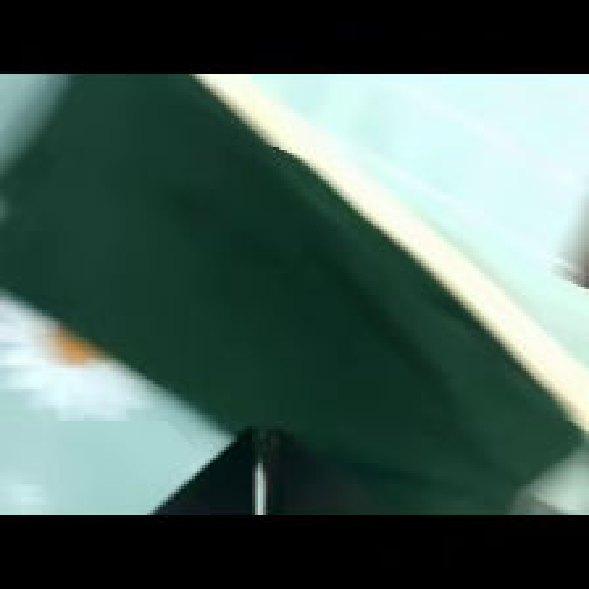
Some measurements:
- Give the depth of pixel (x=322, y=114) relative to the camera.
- 42.4 centimeters
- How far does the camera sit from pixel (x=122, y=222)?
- 42.6 centimeters
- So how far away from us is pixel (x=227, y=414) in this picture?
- 44.6 centimeters
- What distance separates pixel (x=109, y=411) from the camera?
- 45.7 centimeters
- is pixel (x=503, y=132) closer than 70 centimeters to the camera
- Yep
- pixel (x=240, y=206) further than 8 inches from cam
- Yep
